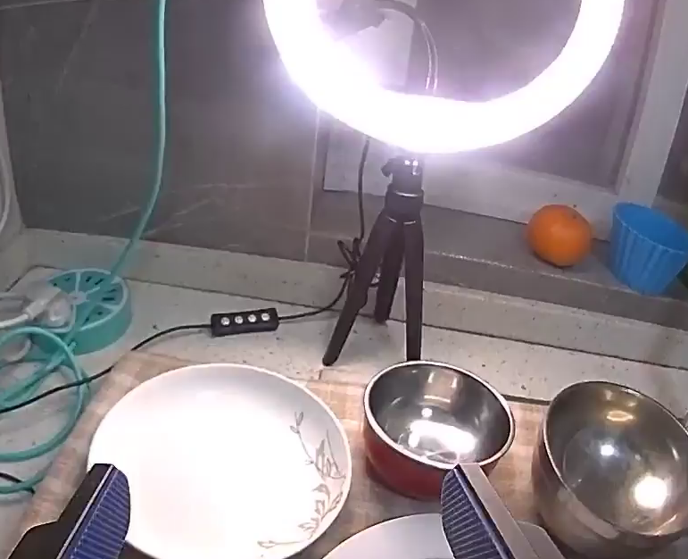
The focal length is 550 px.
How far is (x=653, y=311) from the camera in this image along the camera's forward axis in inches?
22.78

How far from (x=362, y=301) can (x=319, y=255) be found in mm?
107

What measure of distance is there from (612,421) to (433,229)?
0.989 feet

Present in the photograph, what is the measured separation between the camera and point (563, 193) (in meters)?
0.65

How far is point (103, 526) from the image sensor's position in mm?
91

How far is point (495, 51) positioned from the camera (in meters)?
0.57

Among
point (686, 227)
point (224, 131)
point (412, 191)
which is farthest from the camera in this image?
point (686, 227)

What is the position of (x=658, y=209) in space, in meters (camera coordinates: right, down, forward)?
(0.422, -0.100, 0.645)

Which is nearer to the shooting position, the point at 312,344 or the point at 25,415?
the point at 25,415

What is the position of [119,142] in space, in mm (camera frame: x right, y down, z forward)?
(-234, -150, 536)

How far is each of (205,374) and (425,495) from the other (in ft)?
0.63

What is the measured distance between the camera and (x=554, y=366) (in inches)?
22.69

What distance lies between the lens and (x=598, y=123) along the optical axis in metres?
0.61

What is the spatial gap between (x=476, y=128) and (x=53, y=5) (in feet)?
1.40

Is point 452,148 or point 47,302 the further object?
point 47,302

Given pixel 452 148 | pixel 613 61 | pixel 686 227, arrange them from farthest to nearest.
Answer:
pixel 686 227
pixel 613 61
pixel 452 148

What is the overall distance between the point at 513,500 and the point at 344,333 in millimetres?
222

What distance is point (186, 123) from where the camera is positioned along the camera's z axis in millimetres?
523

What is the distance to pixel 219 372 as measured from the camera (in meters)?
0.42

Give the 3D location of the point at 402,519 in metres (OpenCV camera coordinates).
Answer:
(0.040, 0.152, 0.327)

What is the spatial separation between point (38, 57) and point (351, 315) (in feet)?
1.39

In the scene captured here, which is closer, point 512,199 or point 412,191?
point 412,191

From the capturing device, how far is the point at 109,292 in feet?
1.77
